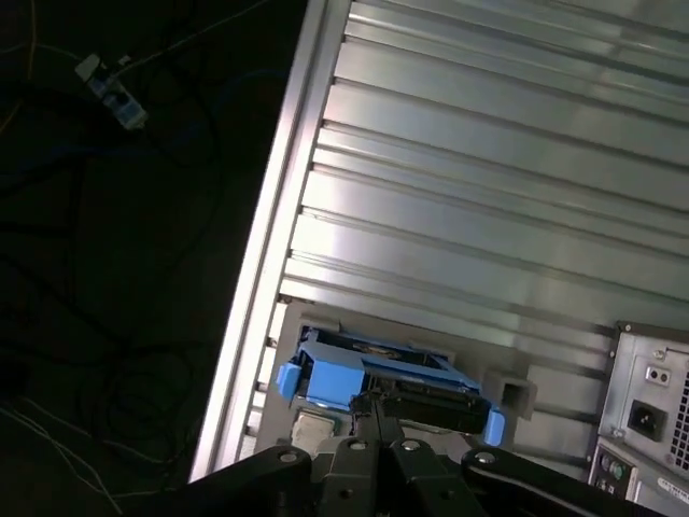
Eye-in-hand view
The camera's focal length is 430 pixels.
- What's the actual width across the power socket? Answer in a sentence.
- A grasp on the power socket requires a jaw opening of about 1.1 inches.
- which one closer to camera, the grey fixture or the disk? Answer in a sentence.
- In the comparison between the grey fixture and the disk, the closer to the camera is the disk.
